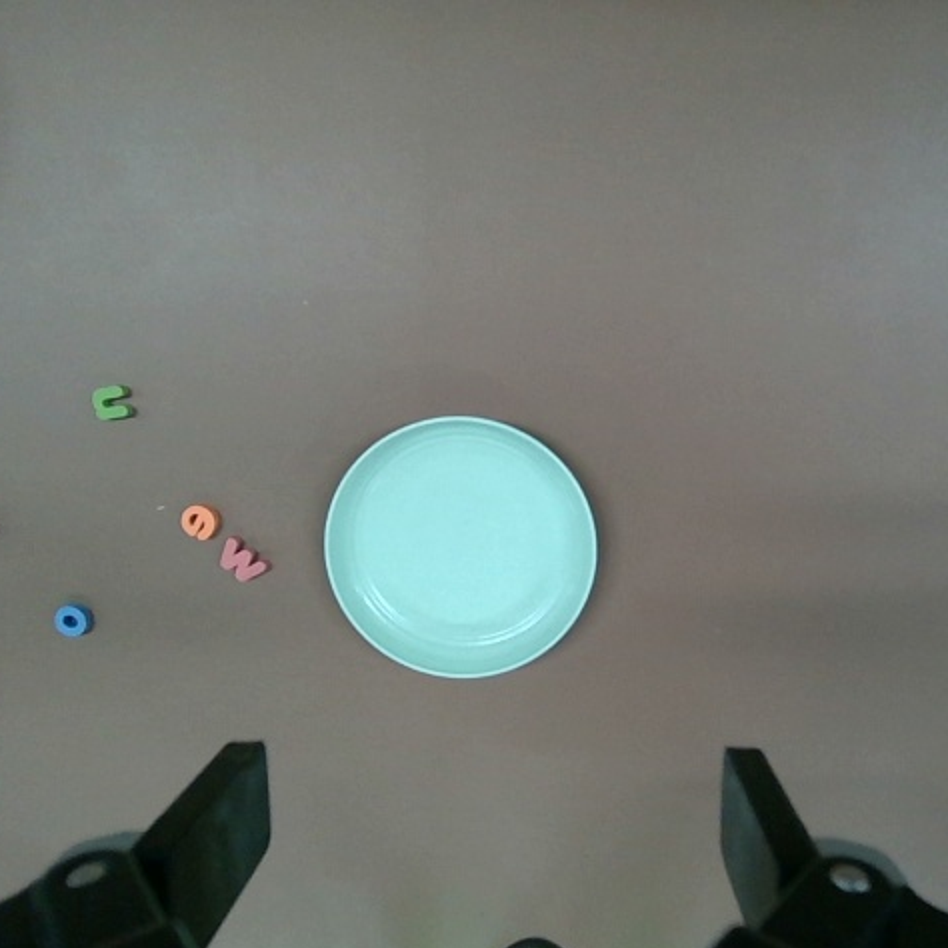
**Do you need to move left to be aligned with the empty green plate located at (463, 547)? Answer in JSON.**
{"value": true}

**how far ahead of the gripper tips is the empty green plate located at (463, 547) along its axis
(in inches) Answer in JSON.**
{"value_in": 16.5}

